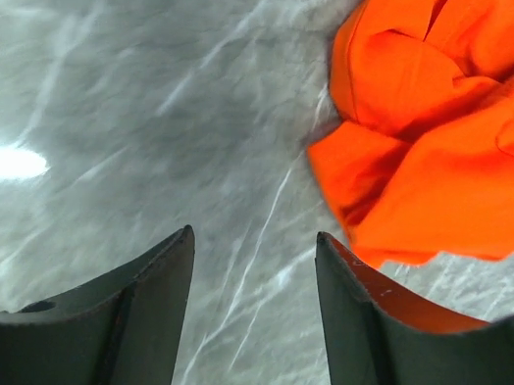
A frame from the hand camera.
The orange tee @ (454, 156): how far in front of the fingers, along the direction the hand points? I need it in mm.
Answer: 63 mm.
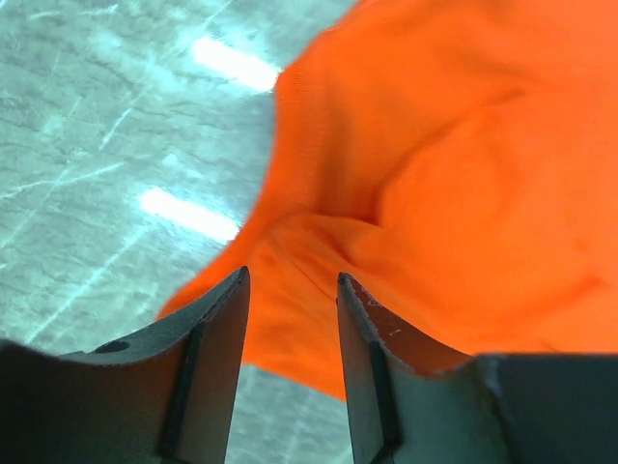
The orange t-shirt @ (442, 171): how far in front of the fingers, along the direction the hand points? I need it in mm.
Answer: 96 mm.
